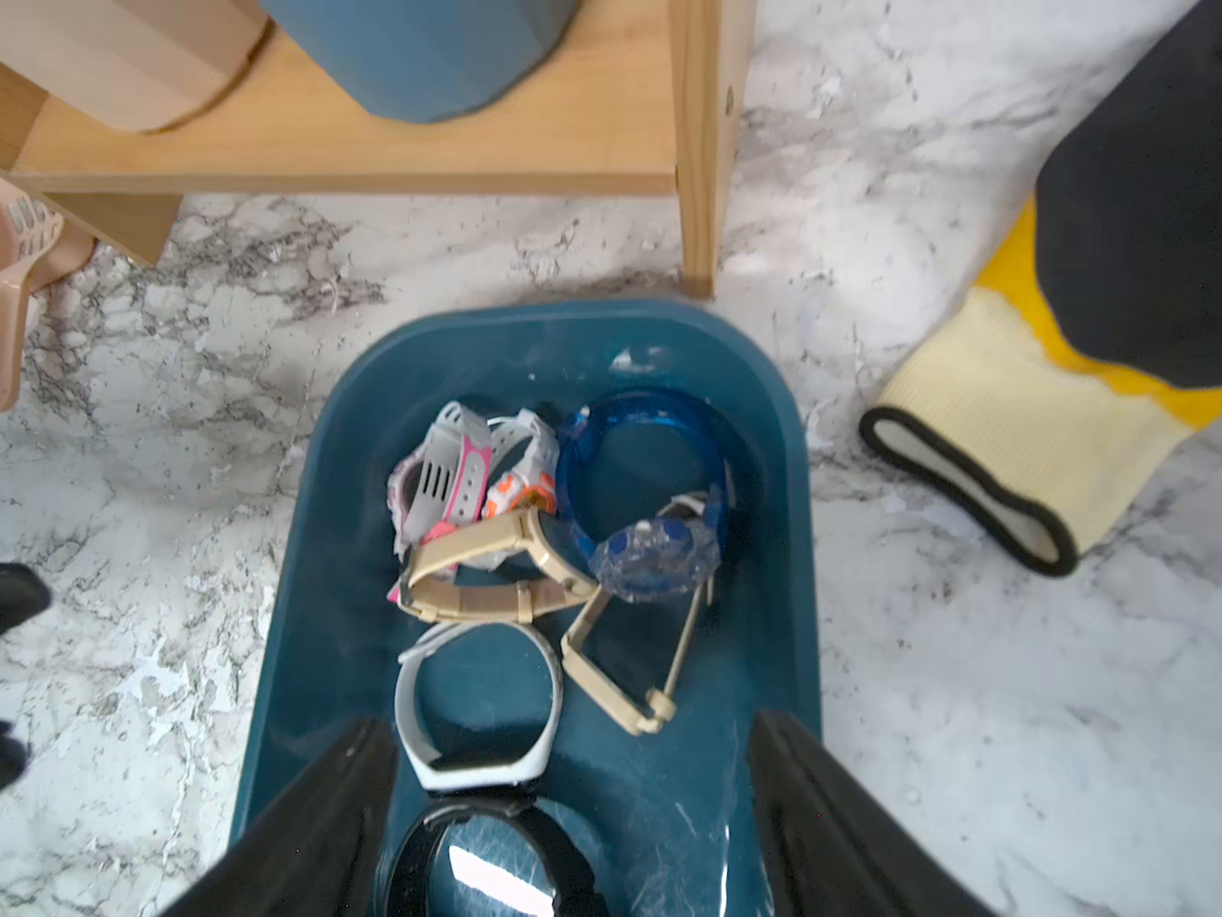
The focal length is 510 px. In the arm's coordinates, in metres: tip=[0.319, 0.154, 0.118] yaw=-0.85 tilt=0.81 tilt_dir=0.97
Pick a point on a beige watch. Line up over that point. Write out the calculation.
Beige watch: pixel (512, 533)
Where the gripper would land: (616, 698)
Offset right in the image ≈ -0.035 m
Offset up in the image ≈ 0.051 m
Image right, in the arm's axes = (cos(yaw), sin(yaw)) = (cos(-0.85), sin(-0.85)) = (0.660, -0.751)
Image up, in the arm's axes = (-sin(yaw), cos(yaw)) = (0.751, 0.660)
Move = offset right × image right + offset up × image up = -0.035 × (0.660, -0.751) + 0.051 × (0.751, 0.660) = (0.015, 0.060) m
New position = tip + move = (0.319, 0.154) + (0.015, 0.060) = (0.334, 0.214) m
Distance to move = √(0.015² + 0.060²) = 0.062 m
Lined up already (within 0.02 m)? 0.062 ≥ 0.02, so no
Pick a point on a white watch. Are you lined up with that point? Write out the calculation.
White watch: pixel (517, 772)
Where the gripper would land: (616, 698)
Offset right in the image ≈ -0.039 m
Offset up in the image ≈ -0.026 m
Image right, in the arm's axes = (cos(yaw), sin(yaw)) = (cos(-0.85), sin(-0.85)) = (0.660, -0.751)
Image up, in the arm's axes = (-sin(yaw), cos(yaw)) = (0.751, 0.660)
Move = offset right × image right + offset up × image up = -0.039 × (0.660, -0.751) + (-0.026) × (0.751, 0.660) = (-0.045, 0.012) m
New position = tip + move = (0.319, 0.154) + (-0.045, 0.012) = (0.274, 0.166) m
Distance to move = √((-0.045)² + 0.012²) = 0.047 m
Lined up (within 0.02 m)? 0.047 ≥ 0.02, so no
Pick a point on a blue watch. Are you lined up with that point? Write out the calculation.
Blue watch: pixel (654, 558)
Where the gripper would land: (616, 698)
Offset right in the image ≈ 0.016 m
Offset up in the image ≈ 0.041 m
Image right, in the arm's axes = (cos(yaw), sin(yaw)) = (cos(-0.85), sin(-0.85)) = (0.660, -0.751)
Image up, in the arm's axes = (-sin(yaw), cos(yaw)) = (0.751, 0.660)
Move = offset right × image right + offset up × image up = 0.016 × (0.660, -0.751) + 0.041 × (0.751, 0.660) = (0.041, 0.015) m
New position = tip + move = (0.319, 0.154) + (0.041, 0.015) = (0.360, 0.169) m
Distance to move = √(0.041² + 0.015²) = 0.044 m
Lined up (within 0.02 m)? 0.044 ≥ 0.02, so no
